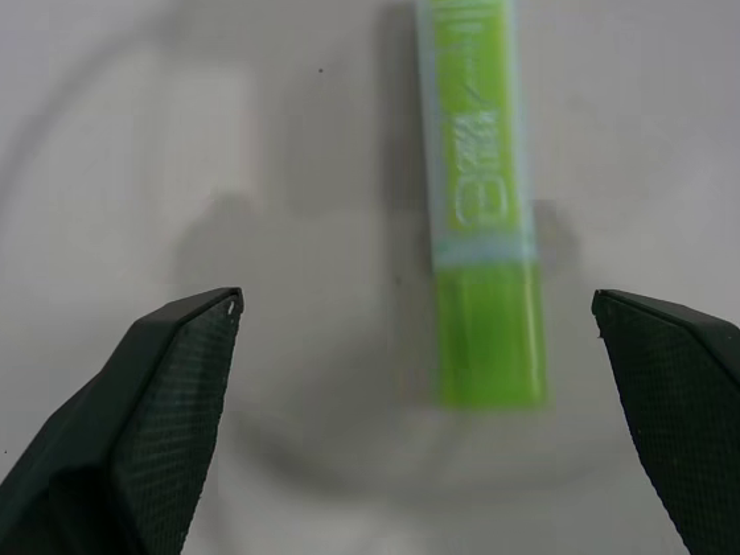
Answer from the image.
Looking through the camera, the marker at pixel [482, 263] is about 11.1 centimetres away.
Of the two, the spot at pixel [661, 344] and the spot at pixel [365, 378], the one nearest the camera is the spot at pixel [661, 344].
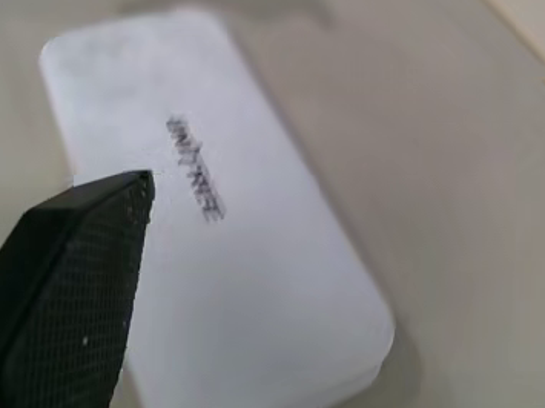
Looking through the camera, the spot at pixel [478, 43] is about 34.8 centimetres away.
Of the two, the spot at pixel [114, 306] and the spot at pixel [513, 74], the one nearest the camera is the spot at pixel [114, 306].
